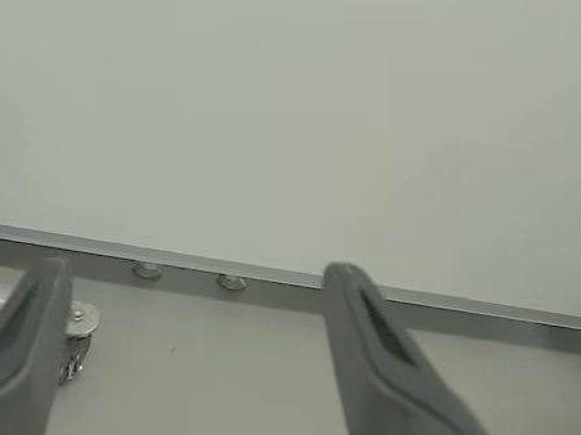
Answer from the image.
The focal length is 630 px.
The distance from the camera to pixel [220, 179] is 0.676 metres.
How much farther pixel [541, 247] is than pixel [80, 71] from the camera: 0.197 metres.
Pixel [164, 367] and pixel [80, 71] are 0.333 metres apart.
